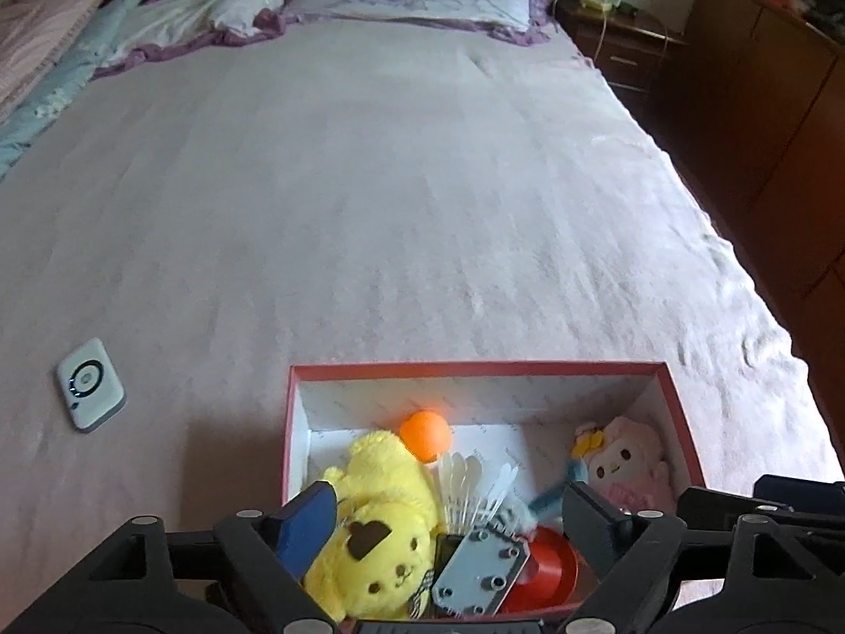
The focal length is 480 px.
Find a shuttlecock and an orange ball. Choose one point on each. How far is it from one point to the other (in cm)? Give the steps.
Shuttlecock: pixel (466, 482), depth ~ 32.3 cm
Orange ball: pixel (425, 435), depth ~ 35.8 cm
Gap in the image plane ~ 4.1 cm
Depth gap = 35.8 - 32.3 = 3.5 cm
Distance = sqrt(gap in the image plane**2 + depth gap**2) = sqrt(4.1**2 + 3.5**2) = 5.4 cm
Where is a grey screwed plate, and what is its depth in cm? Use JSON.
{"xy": [482, 574], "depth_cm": 30.1}
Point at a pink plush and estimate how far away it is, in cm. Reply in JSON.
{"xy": [626, 461], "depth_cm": 34.5}
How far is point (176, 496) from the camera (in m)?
0.33
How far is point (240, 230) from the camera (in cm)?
50.4
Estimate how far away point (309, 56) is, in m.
0.81
